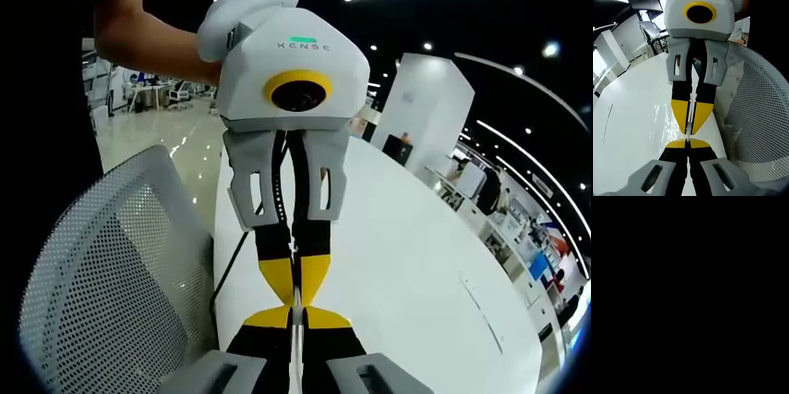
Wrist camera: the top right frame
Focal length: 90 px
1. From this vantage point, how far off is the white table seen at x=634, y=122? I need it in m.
0.29
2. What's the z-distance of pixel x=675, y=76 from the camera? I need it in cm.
13
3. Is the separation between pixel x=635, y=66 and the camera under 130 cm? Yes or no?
yes
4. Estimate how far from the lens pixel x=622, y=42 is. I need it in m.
2.73
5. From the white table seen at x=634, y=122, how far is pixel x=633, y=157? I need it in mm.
144
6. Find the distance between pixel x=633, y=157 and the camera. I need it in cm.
20
